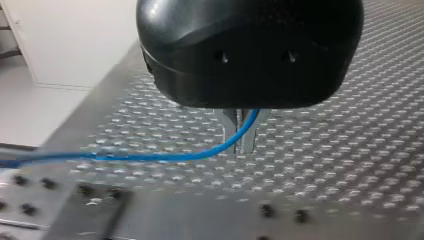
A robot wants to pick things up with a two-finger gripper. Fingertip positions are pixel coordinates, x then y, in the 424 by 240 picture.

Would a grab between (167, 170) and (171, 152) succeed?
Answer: Yes

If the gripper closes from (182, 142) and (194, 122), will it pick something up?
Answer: No

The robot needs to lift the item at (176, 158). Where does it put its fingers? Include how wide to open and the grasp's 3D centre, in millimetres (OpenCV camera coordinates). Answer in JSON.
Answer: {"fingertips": [[170, 171], [173, 151]], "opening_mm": 29, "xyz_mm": [-46, 33, 319]}

